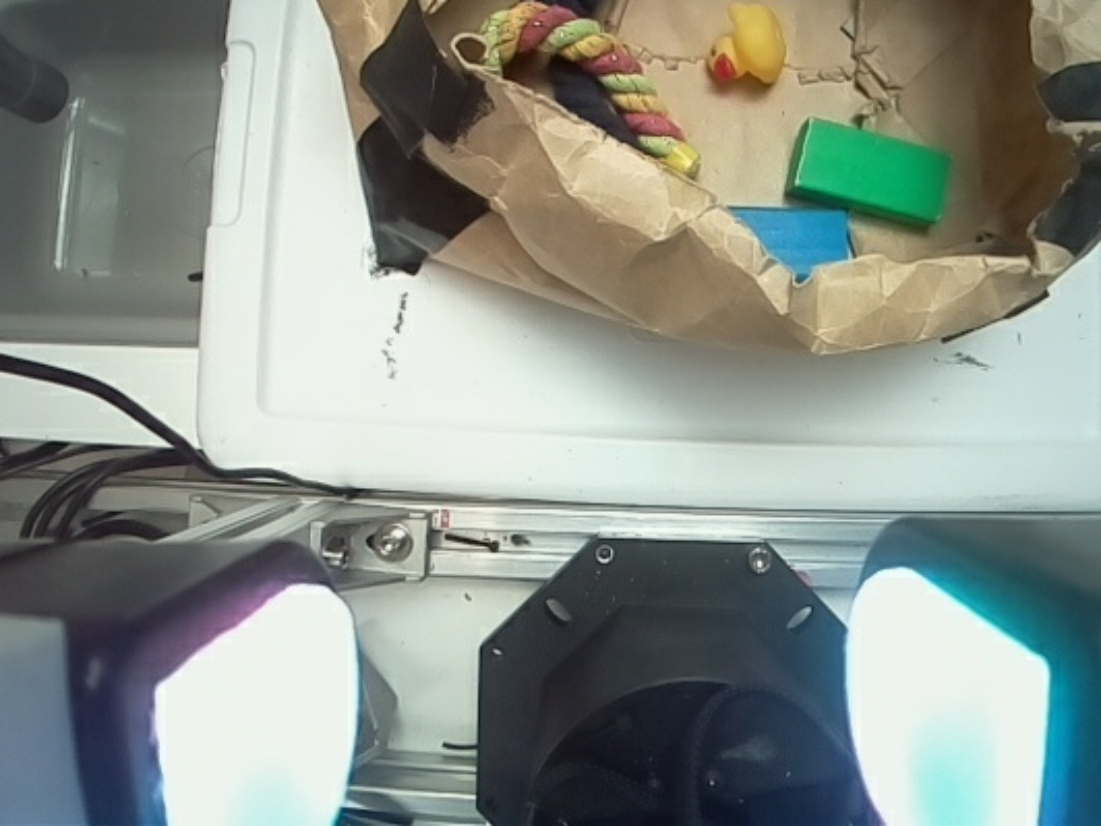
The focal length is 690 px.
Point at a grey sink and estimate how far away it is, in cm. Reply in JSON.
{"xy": [73, 185], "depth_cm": 34.8}
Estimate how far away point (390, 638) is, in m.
0.283
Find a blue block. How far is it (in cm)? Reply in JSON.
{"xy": [795, 230], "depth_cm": 27.5}
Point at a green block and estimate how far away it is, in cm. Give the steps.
Location: (872, 172)
Edge pixels: (793, 157), (947, 191)
Size in the image = √((947 - 793)² + (191 - 157)²) = 158 px
True size ≈ 6.4 cm
Distance = focal length × true size / size in the image = 690 × 6.4 / 158 = 27.9 cm
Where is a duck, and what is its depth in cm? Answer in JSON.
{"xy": [746, 42], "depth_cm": 27.3}
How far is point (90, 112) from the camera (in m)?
0.352
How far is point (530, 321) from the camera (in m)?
0.287
